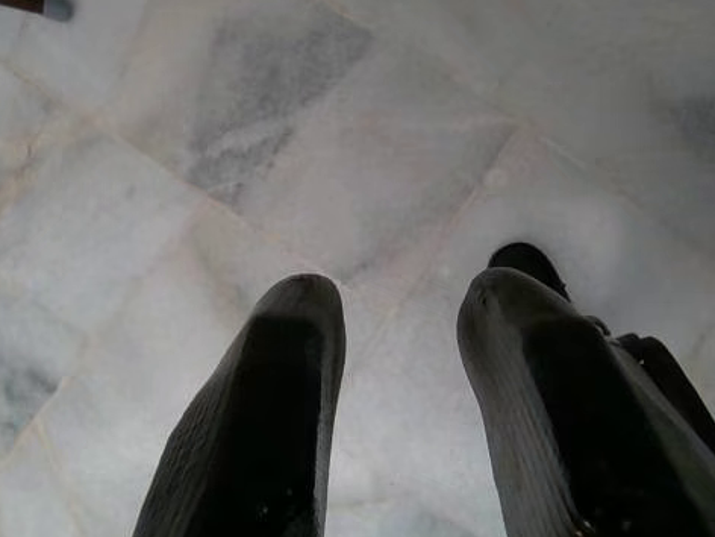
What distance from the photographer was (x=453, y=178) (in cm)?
66.1

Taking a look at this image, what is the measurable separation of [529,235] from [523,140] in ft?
0.330

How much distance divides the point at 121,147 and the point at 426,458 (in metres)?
0.510

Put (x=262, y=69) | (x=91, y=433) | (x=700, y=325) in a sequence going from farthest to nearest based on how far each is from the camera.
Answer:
(x=91, y=433), (x=262, y=69), (x=700, y=325)

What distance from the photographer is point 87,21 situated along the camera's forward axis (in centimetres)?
75.7

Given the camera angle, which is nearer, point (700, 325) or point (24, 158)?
point (700, 325)

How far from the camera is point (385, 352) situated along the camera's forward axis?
68.3 centimetres

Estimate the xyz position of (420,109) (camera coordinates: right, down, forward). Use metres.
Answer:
(0.068, -0.172, 0.666)

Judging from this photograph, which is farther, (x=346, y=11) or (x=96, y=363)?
(x=96, y=363)

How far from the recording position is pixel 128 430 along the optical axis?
2.501ft

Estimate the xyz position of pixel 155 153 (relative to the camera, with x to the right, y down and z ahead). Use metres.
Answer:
(-0.242, -0.137, 0.736)

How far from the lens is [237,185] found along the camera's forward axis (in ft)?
2.342

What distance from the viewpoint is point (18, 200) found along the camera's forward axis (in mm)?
782

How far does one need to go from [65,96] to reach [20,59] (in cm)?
8.8

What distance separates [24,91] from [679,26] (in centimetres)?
76.8

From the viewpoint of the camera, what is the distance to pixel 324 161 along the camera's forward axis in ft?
2.266

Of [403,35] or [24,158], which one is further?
[24,158]

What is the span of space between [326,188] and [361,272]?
101 mm

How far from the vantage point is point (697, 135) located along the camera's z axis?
2.017 feet

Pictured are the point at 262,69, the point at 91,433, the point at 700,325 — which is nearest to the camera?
the point at 700,325

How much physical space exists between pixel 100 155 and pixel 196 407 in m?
0.755

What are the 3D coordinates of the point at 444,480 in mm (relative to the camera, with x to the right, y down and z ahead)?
(94, 229, 674)

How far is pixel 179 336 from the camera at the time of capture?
2.426 ft
